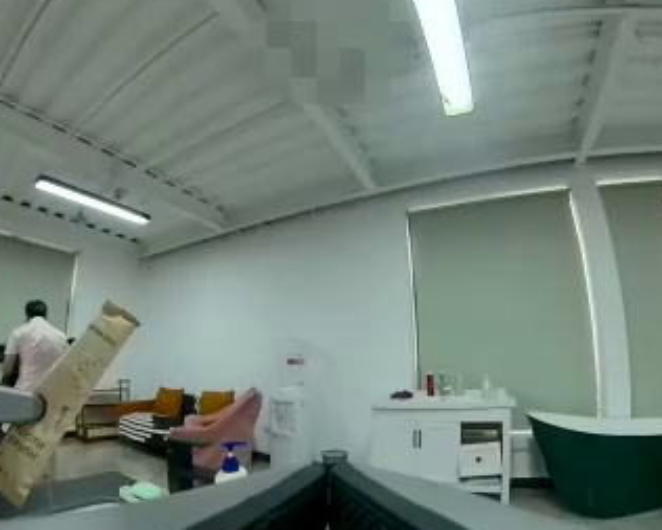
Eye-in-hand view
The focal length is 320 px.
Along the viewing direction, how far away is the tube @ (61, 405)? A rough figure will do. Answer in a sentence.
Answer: From the look of it, the tube @ (61, 405) is 1 foot from the camera.
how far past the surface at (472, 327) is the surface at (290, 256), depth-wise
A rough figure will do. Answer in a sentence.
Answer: Relative to the surface at (472, 327), the surface at (290, 256) is further back by 4 feet.
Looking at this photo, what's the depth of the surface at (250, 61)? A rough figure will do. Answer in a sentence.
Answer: The distance between the lens and the surface at (250, 61) is 8 feet.
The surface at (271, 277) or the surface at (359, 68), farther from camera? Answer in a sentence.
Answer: Ranking the surface at (271, 277) and the surface at (359, 68) by depth, the farther comes out as the surface at (271, 277).
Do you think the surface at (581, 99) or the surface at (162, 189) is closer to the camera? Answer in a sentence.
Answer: Between the surface at (162, 189) and the surface at (581, 99), the nearer to the camera turns out to be the surface at (581, 99).
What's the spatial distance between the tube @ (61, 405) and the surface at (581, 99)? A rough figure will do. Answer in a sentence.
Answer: The distance of the tube @ (61, 405) from the surface at (581, 99) is about 13 feet.
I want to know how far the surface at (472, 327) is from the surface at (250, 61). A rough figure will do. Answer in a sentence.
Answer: The direct distance between the surface at (472, 327) and the surface at (250, 61) works out to 11 feet.
